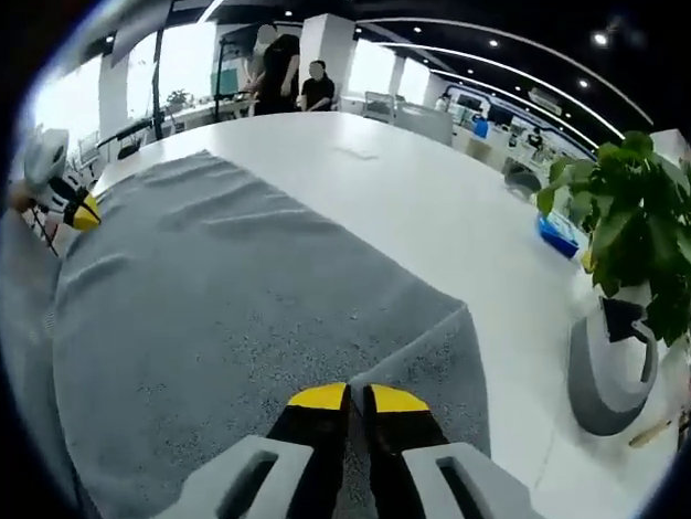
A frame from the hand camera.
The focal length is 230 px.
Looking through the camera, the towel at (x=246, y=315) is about 0.148 m away.
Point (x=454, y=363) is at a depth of 0.135 m.
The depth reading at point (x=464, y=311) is 0.175 m.
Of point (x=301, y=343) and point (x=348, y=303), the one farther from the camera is point (x=348, y=303).
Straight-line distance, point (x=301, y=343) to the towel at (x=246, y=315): 0.044 m.
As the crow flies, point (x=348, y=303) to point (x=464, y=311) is 0.099 m.
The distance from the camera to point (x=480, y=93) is 3.857 m.
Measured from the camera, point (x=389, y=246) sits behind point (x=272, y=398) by 0.122 m.
